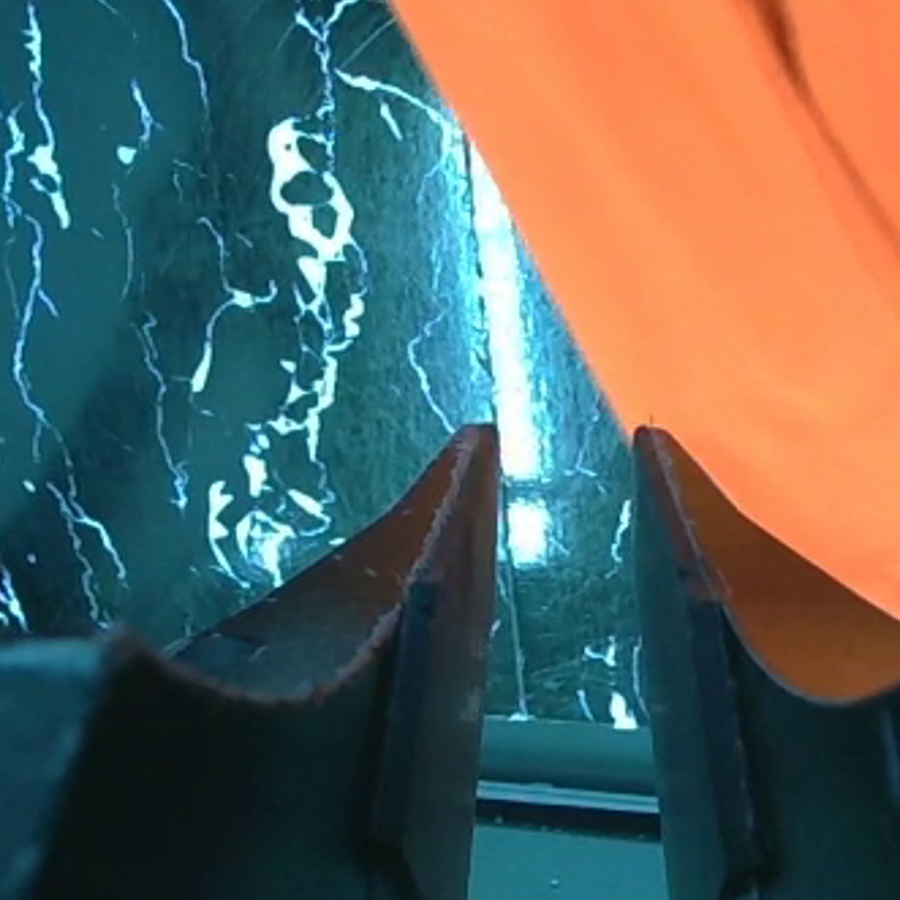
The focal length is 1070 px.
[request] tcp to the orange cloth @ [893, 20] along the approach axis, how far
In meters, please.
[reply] ~0.145 meters
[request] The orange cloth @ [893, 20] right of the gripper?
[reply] yes
